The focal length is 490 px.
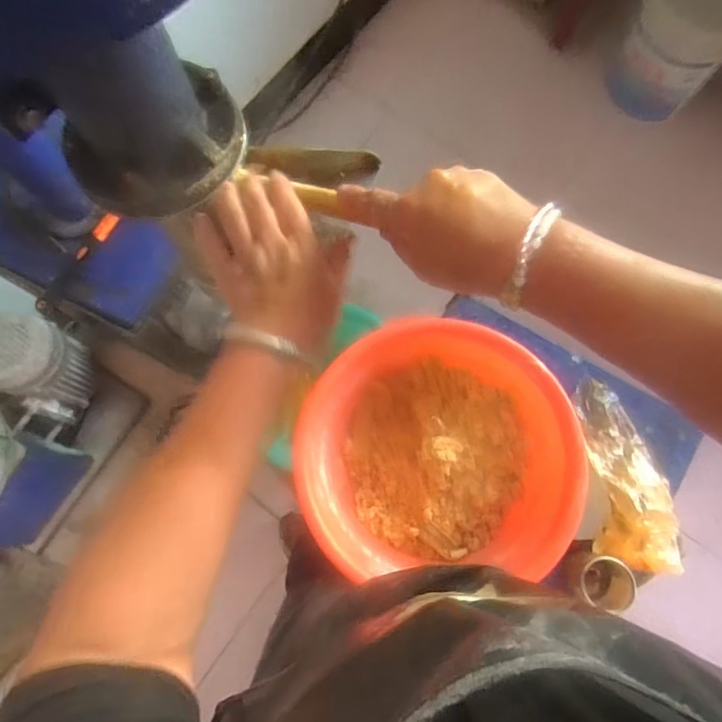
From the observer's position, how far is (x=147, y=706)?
224 mm

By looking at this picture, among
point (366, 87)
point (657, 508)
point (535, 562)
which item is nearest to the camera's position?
point (535, 562)

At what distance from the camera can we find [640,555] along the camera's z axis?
80.3cm

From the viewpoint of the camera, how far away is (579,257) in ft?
0.916

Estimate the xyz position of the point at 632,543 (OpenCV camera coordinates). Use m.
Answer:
(0.450, 0.302, 0.818)

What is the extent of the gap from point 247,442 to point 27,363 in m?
0.973

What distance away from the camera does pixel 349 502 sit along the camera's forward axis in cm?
89.5

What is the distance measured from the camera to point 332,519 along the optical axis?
77.5 cm

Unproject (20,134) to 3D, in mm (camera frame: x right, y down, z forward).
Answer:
(-231, -154, 335)

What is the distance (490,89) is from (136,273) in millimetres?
1821

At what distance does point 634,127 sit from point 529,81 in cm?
45.1

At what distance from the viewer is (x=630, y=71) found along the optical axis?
168.6 cm

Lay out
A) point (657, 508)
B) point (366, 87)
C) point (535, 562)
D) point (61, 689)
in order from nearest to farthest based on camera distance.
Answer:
point (61, 689), point (535, 562), point (657, 508), point (366, 87)

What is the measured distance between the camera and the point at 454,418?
0.869 m

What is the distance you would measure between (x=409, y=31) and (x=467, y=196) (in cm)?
195.1

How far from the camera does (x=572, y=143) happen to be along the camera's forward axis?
2.054 m

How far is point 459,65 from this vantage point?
1.991m

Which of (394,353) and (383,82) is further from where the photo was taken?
(383,82)

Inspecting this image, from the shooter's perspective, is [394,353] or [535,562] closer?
[535,562]

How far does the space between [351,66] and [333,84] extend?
9.4cm

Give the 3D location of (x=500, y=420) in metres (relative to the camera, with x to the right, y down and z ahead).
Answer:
(0.245, 0.105, 0.867)

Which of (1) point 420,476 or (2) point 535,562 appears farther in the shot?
(1) point 420,476

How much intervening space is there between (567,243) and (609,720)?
0.739 feet
